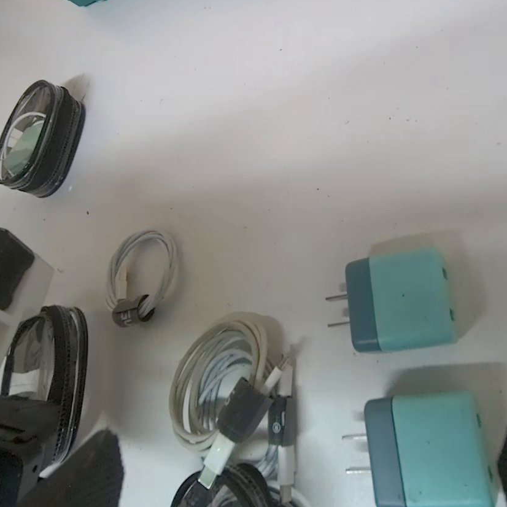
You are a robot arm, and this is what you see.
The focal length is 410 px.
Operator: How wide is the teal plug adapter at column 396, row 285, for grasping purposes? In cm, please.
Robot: Probably around 4.6 cm.
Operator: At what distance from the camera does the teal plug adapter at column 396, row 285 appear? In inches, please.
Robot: It's about 7.5 in away.
